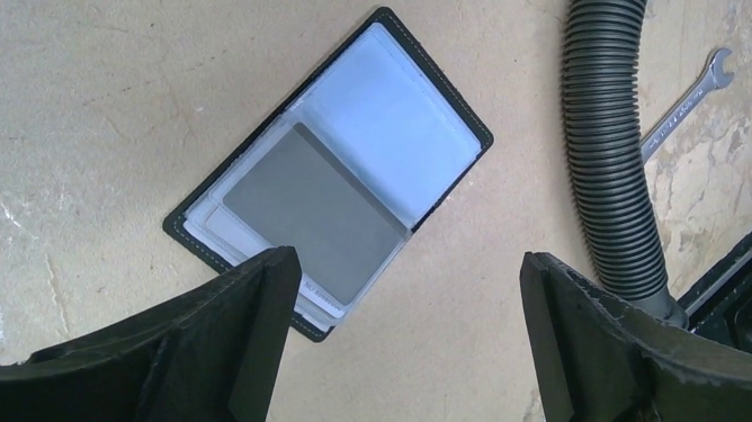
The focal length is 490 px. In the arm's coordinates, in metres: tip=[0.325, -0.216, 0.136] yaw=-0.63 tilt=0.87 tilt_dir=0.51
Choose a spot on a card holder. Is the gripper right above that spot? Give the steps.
Card holder: at (329, 187)
Going straight down, the gripper lands at: (319, 212)
Gap right in the picture ≈ 0.005 m
Gap up in the picture ≈ 0.012 m
Picture right, in the arm's axes = (cos(yaw), sin(yaw)) = (cos(-0.63), sin(-0.63)) = (0.808, -0.589)
Picture up, in the arm's axes = (-sin(yaw), cos(yaw)) = (0.589, 0.808)
Move = gap right × picture right + gap up × picture up = 0.005 × (0.808, -0.589) + 0.012 × (0.589, 0.808) = (0.011, 0.007) m
New position = tip + move = (0.325, -0.216) + (0.011, 0.007) = (0.336, -0.209) m
Distance to move = √(0.011² + 0.007²) = 0.013 m
Lined up (within 0.02 m)? 0.013 < 0.02, so yes
